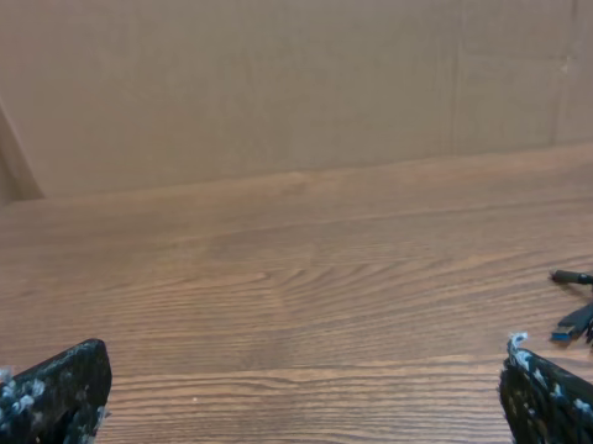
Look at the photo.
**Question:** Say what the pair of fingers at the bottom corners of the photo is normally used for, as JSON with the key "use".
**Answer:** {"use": "gripping and holding objects"}

**Question:** How far into the scene is point (172, 164), counting from the camera? Reply in plain English.
**Answer:** Close to 0.646 m.

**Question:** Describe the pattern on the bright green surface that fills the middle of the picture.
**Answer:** It's brown, with a wood-grain pattern.

**Question:** Depth to the plain cardboard wall at (284, 85), please. Reply in plain English.
**Answer:** 0.570 m, roughly.

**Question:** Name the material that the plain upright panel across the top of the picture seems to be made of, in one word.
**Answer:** Cardboard

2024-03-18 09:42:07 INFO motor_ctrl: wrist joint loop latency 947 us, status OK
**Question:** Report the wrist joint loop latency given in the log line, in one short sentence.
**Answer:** The wrist joint loop latency was 947 us.

